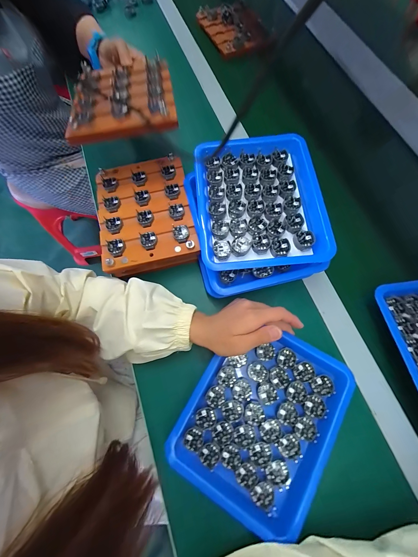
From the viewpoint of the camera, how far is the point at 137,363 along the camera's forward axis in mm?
345

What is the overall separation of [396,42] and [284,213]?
3.746 ft

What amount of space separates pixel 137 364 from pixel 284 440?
222 mm

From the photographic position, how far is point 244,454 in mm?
307

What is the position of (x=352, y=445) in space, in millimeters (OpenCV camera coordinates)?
(208, 241, 355)

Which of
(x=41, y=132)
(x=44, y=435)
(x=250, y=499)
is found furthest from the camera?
(x=41, y=132)

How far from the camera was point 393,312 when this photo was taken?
1.151ft

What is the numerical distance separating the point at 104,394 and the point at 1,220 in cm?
135.3

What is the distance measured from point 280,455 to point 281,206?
0.331 m

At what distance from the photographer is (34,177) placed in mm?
575

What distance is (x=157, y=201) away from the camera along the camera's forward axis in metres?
0.367

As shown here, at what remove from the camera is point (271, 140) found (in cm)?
36.1

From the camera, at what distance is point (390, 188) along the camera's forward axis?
128.6 cm

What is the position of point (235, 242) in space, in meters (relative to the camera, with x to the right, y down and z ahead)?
(0.037, -0.053, 0.326)

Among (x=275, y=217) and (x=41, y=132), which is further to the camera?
(x=41, y=132)

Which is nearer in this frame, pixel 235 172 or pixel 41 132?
pixel 235 172

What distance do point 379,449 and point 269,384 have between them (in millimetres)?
175

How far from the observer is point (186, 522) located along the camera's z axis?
29.6 centimetres

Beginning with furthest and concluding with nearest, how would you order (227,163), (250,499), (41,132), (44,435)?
(41,132)
(227,163)
(250,499)
(44,435)

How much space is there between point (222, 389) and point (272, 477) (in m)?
0.113

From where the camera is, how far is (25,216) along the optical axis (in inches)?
47.35

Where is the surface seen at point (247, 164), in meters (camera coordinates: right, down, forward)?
(0.060, -0.182, 0.361)
